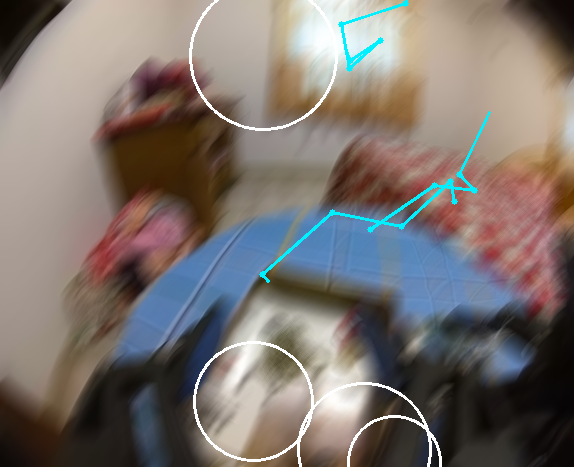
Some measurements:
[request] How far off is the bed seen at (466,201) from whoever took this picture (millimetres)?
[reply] 555mm
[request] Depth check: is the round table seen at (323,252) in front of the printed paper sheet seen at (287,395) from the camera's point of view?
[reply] no
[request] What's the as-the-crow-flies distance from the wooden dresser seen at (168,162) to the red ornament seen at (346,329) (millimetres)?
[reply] 1085mm
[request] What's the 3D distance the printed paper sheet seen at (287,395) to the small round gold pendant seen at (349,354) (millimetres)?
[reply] 75mm
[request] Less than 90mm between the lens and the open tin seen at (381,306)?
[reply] no
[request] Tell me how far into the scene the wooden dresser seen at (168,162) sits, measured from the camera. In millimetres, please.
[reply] 916mm
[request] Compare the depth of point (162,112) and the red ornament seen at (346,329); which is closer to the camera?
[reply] the red ornament seen at (346,329)
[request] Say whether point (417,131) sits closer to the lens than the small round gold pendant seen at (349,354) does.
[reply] no
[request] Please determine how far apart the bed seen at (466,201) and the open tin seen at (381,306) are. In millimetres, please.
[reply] 645mm
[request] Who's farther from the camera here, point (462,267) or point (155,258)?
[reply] point (155,258)
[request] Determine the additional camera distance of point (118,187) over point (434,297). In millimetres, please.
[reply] 703mm
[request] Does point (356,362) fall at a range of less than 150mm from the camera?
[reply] no
